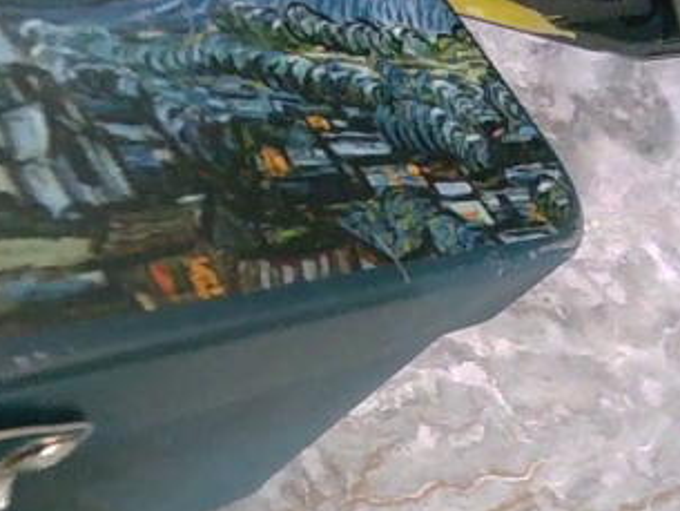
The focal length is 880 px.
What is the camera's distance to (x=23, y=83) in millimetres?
65

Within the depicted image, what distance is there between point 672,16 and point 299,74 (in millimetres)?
78

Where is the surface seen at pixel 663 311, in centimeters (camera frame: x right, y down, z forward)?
(10.8, 1.9, 29.3)

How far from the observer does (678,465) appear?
0.787 ft

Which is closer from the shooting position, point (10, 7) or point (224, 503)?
point (10, 7)

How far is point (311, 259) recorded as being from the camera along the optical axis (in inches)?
2.83

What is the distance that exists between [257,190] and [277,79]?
0.055ft

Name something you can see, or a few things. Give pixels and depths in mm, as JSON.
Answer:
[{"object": "tabletop", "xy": [596, 492], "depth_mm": 209}]

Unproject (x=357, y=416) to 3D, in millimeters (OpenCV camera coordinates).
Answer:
(4, 33, 176)

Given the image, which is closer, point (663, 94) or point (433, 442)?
point (433, 442)

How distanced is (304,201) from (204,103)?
0.039 feet

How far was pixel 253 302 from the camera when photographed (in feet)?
0.214

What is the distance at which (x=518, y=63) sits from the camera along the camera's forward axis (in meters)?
0.348

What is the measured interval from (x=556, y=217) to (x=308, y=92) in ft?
0.114

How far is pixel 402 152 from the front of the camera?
0.299 feet

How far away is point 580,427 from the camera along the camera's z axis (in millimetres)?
222

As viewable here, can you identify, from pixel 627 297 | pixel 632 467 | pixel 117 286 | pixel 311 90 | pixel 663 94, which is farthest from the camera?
pixel 663 94

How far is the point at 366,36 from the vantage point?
0.102 metres
